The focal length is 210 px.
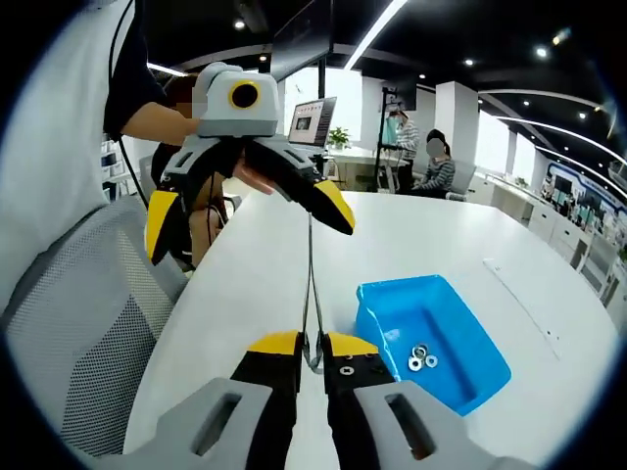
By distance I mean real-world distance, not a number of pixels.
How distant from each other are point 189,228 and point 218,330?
0.714m

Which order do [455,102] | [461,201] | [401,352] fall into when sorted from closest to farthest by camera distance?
[401,352]
[461,201]
[455,102]

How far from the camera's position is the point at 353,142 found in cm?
397.5

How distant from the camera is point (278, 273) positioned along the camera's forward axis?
0.309m

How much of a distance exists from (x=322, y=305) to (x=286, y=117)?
14.380 ft

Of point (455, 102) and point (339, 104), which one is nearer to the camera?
point (455, 102)

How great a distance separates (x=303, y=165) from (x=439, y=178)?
2030 mm

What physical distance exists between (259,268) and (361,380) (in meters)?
0.274

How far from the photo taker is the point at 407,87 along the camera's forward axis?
50.89 inches

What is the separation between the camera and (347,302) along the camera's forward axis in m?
0.261

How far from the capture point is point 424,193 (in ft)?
5.999

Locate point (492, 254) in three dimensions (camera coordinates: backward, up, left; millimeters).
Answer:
(-370, -37, -438)

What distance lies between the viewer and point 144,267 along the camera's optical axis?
22.0 cm

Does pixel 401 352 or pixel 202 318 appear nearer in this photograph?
pixel 401 352

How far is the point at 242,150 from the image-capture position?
0.599 ft

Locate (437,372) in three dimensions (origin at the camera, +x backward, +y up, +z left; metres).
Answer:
(-0.157, -0.141, -0.130)

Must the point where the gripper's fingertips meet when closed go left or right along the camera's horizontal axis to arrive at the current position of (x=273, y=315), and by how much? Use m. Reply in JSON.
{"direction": "left", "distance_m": 0.054}

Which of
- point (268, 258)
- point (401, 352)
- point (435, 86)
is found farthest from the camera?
point (435, 86)

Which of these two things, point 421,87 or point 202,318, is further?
point 421,87

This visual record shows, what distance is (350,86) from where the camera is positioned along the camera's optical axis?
341.4cm

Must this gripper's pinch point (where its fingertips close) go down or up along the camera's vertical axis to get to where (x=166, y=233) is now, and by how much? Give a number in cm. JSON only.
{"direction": "up", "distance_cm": 6.5}

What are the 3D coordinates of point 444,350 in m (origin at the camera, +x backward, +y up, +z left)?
(-0.181, -0.129, -0.151)

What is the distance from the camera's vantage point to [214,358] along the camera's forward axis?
0.172 metres

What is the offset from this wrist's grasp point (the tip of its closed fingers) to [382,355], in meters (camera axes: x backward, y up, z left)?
(-0.024, -0.038, -0.054)

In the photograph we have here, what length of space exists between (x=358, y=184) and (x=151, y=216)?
279.9 cm

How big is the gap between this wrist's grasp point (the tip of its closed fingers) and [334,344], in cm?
3.3

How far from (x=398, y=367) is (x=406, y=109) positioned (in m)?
1.903
